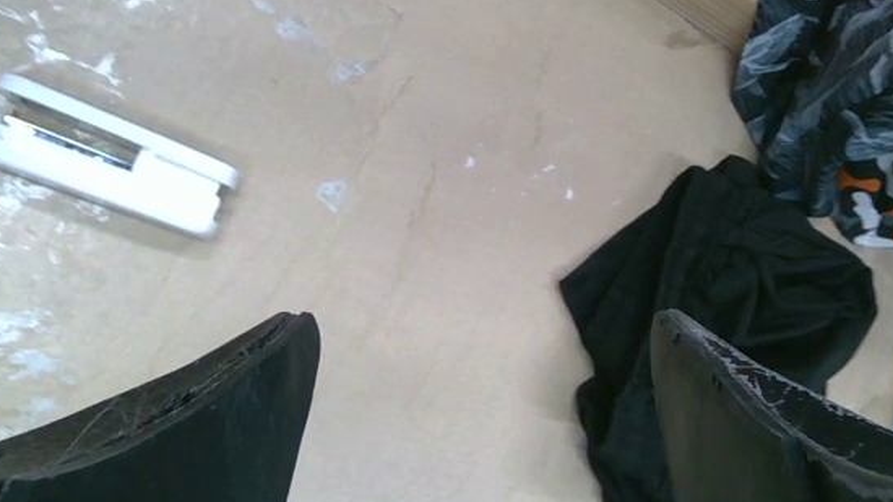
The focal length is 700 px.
The real width of the white stapler is roughly 3.7 cm.
Relative to the camera, the white stapler sits at a depth of 29.8 cm.
